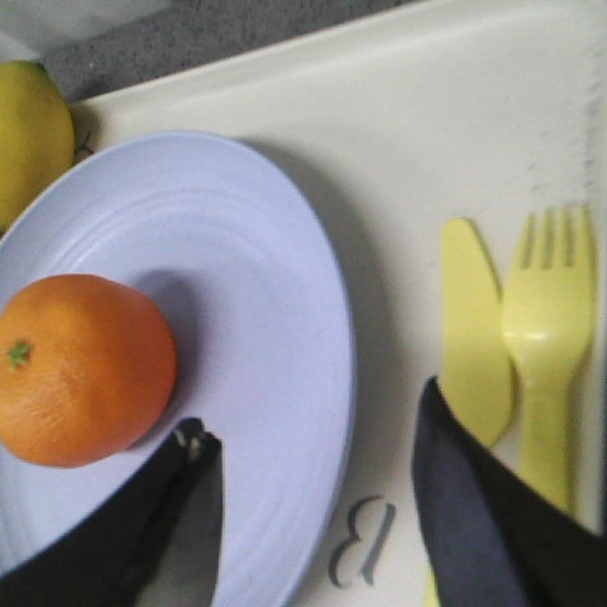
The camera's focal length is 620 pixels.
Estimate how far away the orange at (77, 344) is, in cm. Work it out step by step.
Physical span ≈ 6.8 cm
Edge pixels: (77, 275), (77, 465)
Apparent span = 465 - 275 = 190 px
Distance from the camera = focal length * physical span / apparent span = 620 * 6.8 / 190 = 22.2 cm
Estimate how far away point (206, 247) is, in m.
0.270
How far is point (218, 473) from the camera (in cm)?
9.9
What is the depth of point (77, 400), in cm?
20.6
